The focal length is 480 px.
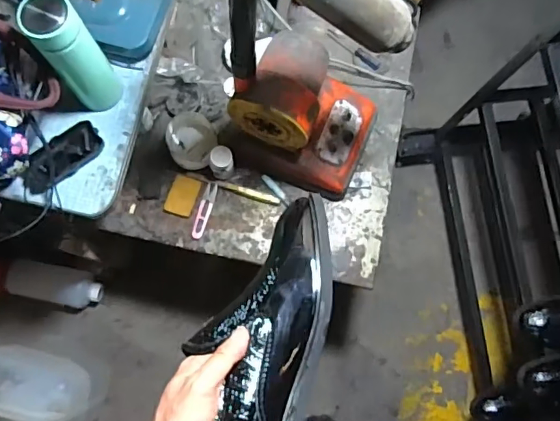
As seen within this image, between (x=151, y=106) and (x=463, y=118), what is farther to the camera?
(x=463, y=118)

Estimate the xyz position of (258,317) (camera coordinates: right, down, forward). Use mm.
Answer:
(-18, 85, 387)

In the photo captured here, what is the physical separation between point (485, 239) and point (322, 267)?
1015 millimetres

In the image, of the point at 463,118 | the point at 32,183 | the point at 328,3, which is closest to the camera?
the point at 328,3

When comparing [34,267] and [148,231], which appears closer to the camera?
[148,231]

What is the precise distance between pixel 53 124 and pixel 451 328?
103.2cm

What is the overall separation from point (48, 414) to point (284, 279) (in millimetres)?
721

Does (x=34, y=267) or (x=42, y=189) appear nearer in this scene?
(x=42, y=189)

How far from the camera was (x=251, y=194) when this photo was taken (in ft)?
2.89

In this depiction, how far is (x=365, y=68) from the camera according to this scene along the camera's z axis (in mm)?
933

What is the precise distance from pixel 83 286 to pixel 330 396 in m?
0.66

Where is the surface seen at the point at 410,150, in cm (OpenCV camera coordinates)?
(31.9, -14.8, 120.0)

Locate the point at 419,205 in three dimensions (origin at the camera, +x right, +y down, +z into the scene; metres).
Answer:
(0.376, -0.014, 1.321)

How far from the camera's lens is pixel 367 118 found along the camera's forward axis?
859 mm

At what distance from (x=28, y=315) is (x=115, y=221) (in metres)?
0.46

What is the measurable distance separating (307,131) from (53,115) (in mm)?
376

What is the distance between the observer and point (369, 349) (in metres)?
1.19

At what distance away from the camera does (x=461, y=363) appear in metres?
1.23

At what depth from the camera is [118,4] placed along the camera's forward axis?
0.69 metres

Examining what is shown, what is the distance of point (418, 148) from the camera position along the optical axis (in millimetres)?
1196

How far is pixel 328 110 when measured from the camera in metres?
0.83

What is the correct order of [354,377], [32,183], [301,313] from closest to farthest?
1. [301,313]
2. [32,183]
3. [354,377]

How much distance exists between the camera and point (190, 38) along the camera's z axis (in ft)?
2.83
